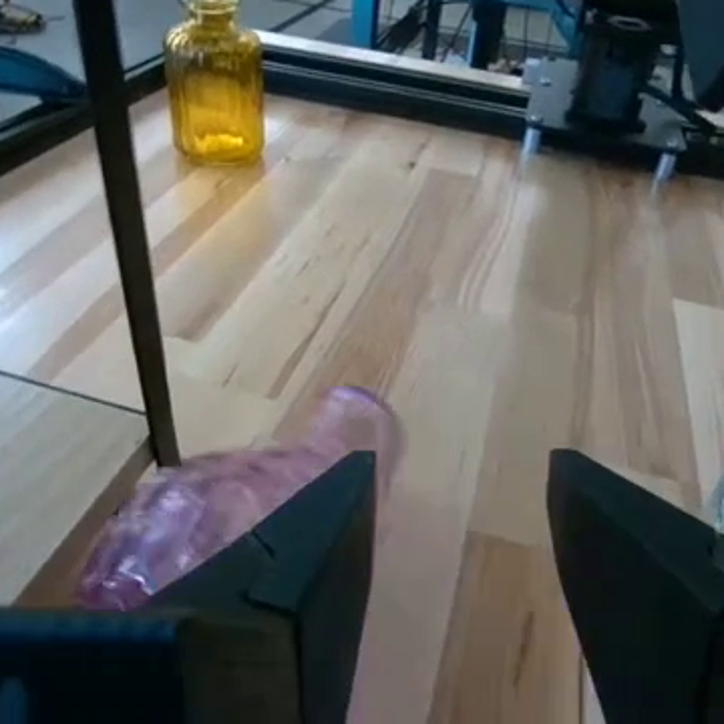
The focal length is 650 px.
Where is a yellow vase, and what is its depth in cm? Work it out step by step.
Location: (210, 49)
Edge pixels: (167, 82), (262, 82)
Size in the image = 262 - 167 = 95 px
Physical size ≈ 6.1 cm
Distance = focal length × physical size / size in the image = 650 × 6.1 / 95 = 41.7 cm
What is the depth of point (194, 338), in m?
0.301
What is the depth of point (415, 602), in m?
0.210
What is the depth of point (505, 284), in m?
0.364
